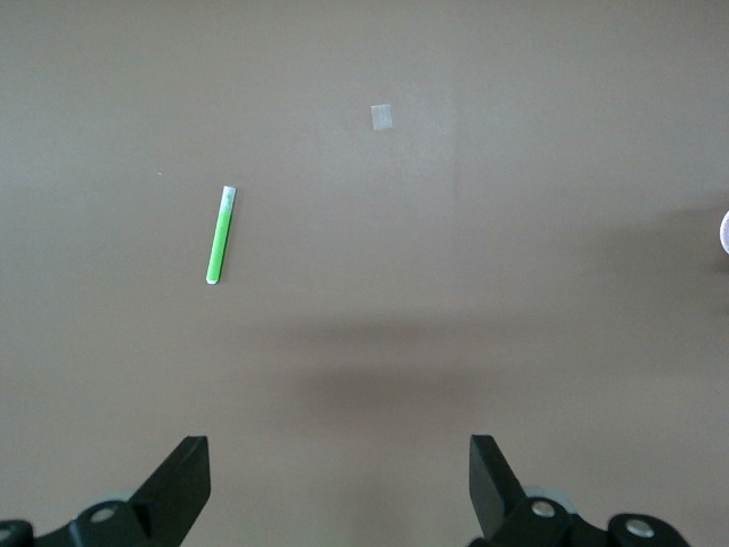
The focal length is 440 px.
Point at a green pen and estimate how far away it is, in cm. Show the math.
Position in the image: (220, 235)
Endpoints: (211, 284), (230, 187)
Span in pixels = sqrt((230 - 211)**2 + (284 - 187)**2) = 99 px
Physical span ~ 13.1 cm
Distance from the camera = focal length * physical span / span in pixels = 440 * 13.1 / 99 = 58.2 cm
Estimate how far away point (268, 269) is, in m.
0.583
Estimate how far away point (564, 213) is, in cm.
54.4
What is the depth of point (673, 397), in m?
0.562
